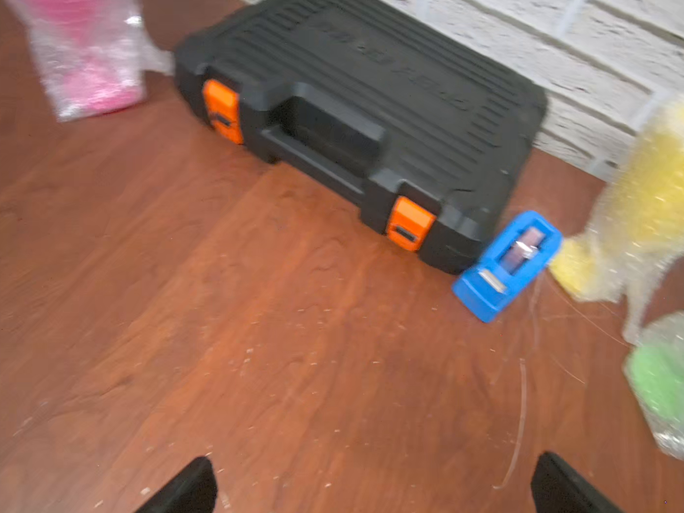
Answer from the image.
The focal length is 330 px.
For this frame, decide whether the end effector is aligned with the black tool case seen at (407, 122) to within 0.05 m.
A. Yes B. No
B. No
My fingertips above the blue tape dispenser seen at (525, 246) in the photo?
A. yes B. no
B. no
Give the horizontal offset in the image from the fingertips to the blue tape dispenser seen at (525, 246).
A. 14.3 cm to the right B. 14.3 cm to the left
A. 14.3 cm to the right
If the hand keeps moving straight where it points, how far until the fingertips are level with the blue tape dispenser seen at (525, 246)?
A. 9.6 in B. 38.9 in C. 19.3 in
A. 9.6 in
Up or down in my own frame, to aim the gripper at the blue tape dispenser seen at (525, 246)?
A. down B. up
A. down
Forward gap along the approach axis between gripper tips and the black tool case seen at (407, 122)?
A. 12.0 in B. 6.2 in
A. 12.0 in
